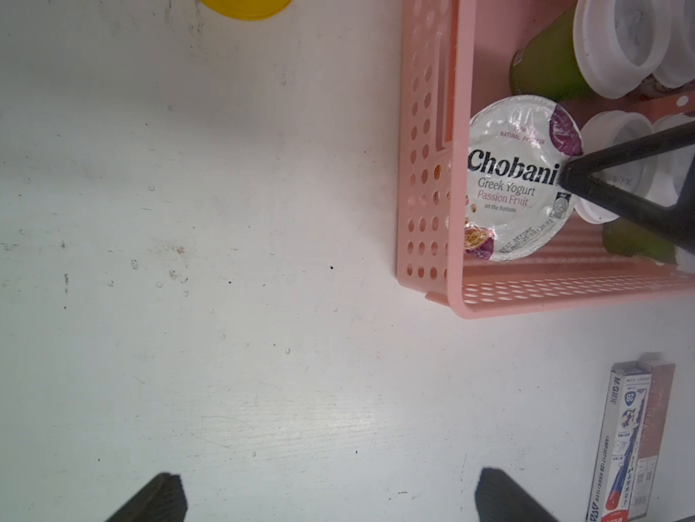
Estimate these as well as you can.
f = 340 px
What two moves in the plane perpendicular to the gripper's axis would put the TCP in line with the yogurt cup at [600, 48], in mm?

right 165 millimeters; up 122 millimeters

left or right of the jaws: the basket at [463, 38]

right

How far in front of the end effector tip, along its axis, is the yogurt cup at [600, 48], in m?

approx. 0.188 meters

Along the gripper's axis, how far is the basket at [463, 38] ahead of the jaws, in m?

approx. 0.151 meters

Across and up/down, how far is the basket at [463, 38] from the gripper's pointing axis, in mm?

right 68 millimeters; up 121 millimeters

